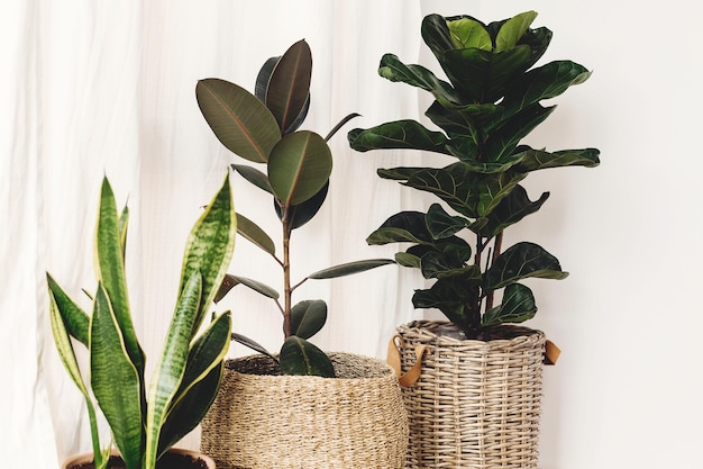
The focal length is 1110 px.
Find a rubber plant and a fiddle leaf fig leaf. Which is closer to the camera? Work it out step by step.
Rubber plant: at (281, 182), depth ≈ 240.7 cm
Fiddle leaf fig leaf: at (398, 137), depth ≈ 269.4 cm
Comparison: 240.7 < 269.4
Closer: rubber plant
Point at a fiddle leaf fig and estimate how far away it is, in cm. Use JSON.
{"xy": [476, 164], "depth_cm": 256.6}
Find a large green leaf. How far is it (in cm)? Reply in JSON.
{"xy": [115, 272], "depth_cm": 210.5}
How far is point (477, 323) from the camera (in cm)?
275.8
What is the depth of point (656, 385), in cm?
306.9
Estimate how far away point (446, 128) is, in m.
2.752
